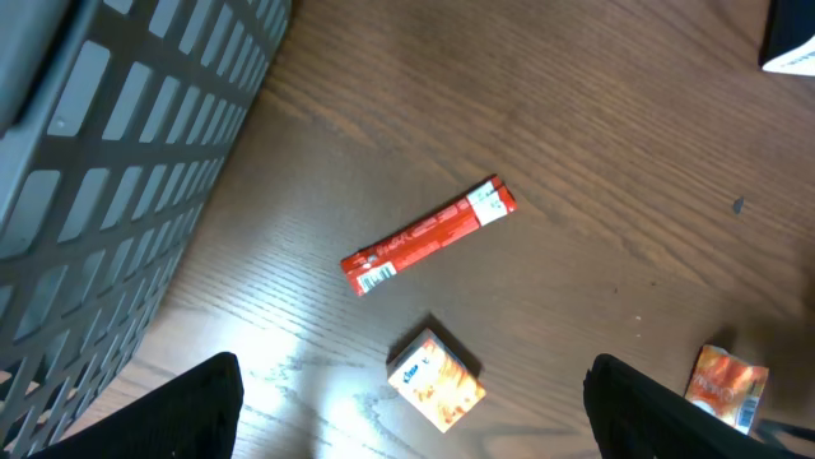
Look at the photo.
What's the lateral misalignment of the red stick packet at <488, 203> relative to the jaws?
6.8 cm right
What's the lateral misalignment of the small orange box at <431, 378> relative to the jaws?
1.8 cm right
tcp to the small orange box at <431, 378> along the approach axis, how far
Approximately 19.3 cm
How far should I advance the hand so its fingertips are level with the red stick packet at <488, 203>?
Approximately 26.1 cm
As seen by the hand camera, should the hand move up or down to line up on the small orange box at <431, 378>?
Down
